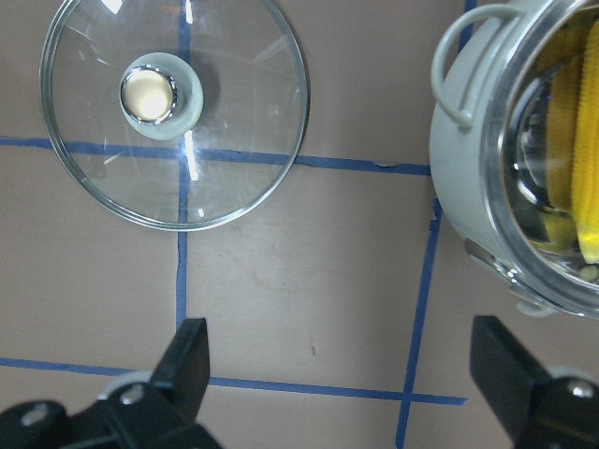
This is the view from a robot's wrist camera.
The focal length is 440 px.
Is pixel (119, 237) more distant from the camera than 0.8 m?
no
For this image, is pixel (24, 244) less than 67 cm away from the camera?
yes
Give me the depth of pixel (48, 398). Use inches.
roughly 18.5 in
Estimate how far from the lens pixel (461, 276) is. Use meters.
roughly 0.422 m
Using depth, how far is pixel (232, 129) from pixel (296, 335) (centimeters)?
roughly 21.2 cm
